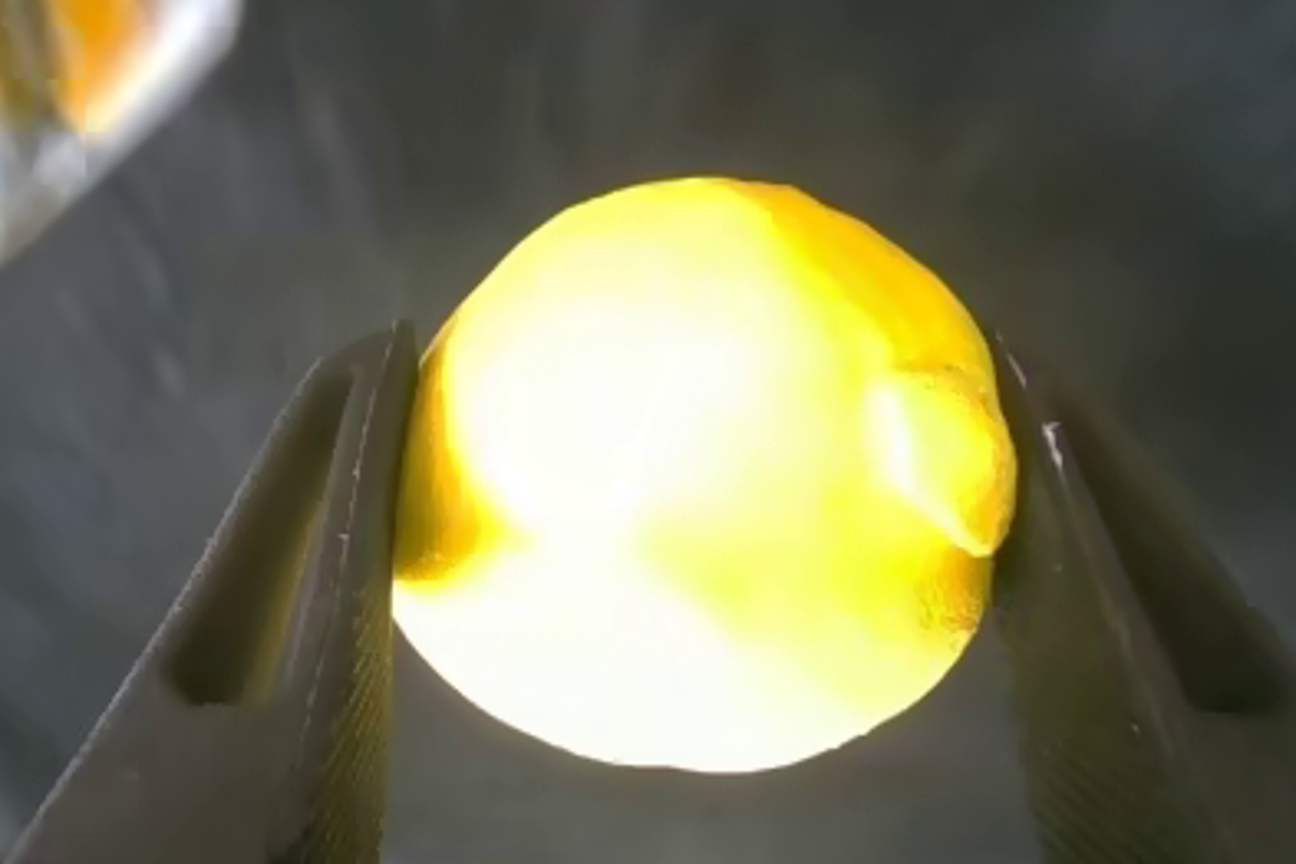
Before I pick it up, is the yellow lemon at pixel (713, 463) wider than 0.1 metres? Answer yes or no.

no

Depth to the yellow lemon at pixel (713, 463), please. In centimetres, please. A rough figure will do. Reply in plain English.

The distance between the lens and the yellow lemon at pixel (713, 463) is 10 centimetres.

